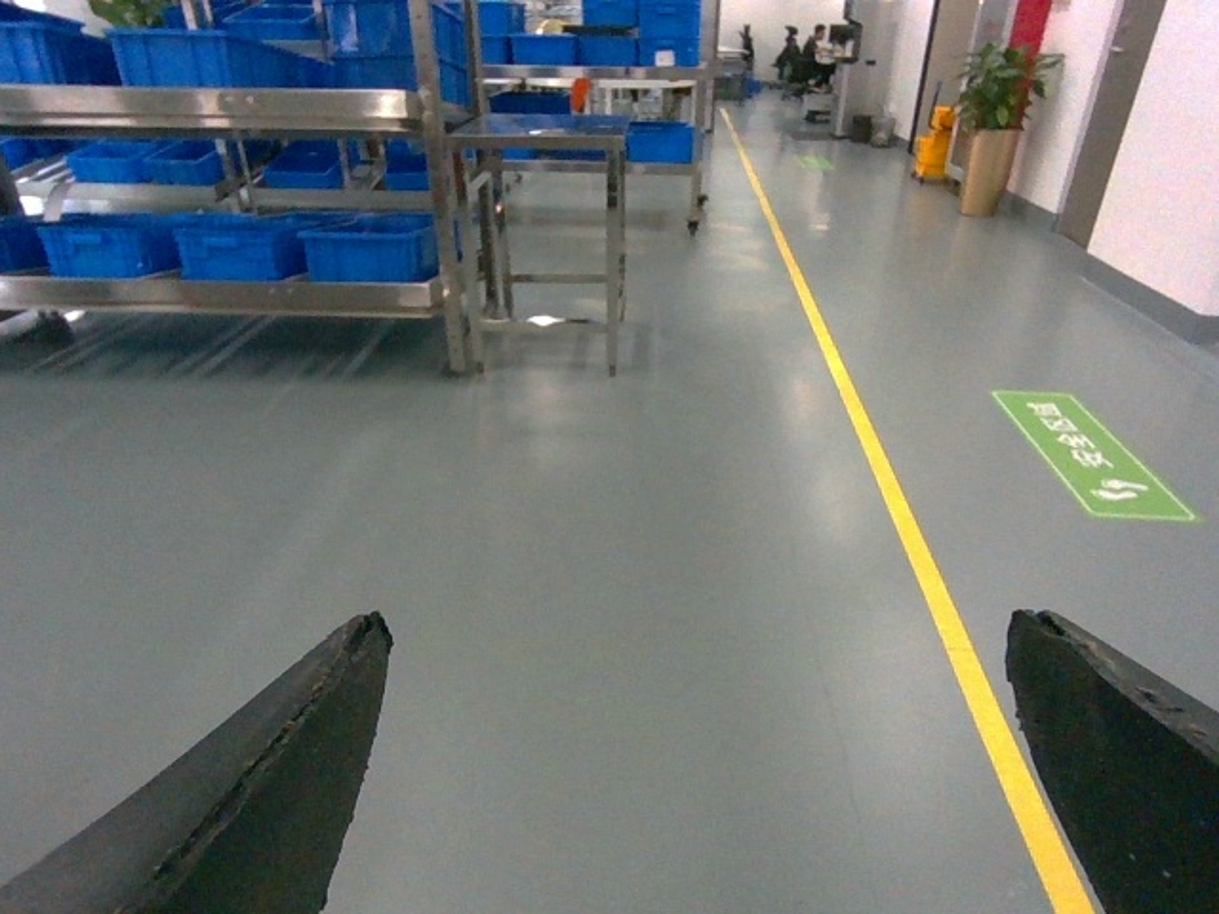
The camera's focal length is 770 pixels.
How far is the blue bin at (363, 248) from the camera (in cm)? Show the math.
Physical size ≈ 39.2 cm
Edge pixels: (305, 248), (435, 248)
Apparent size = 435 - 305 = 130 px
Distance = focal length * physical size / apparent size = 770 * 39.2 / 130 = 232.2 cm
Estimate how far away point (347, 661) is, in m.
0.087
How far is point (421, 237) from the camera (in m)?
2.415
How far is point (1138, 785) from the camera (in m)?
0.078
